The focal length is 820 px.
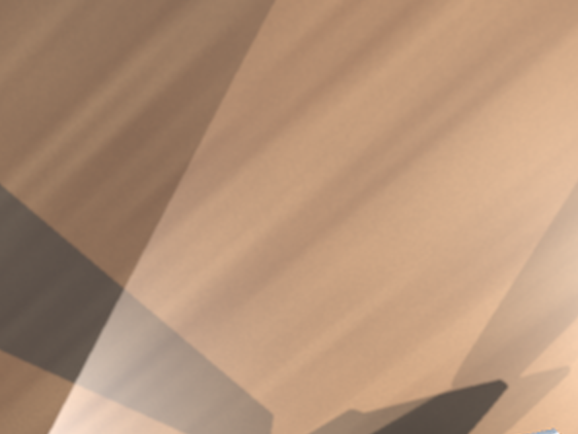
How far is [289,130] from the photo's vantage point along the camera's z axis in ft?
0.36

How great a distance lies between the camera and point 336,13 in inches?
4.13

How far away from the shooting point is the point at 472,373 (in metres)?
0.12

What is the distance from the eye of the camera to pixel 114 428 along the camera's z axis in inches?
4.92

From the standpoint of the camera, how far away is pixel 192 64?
106 mm
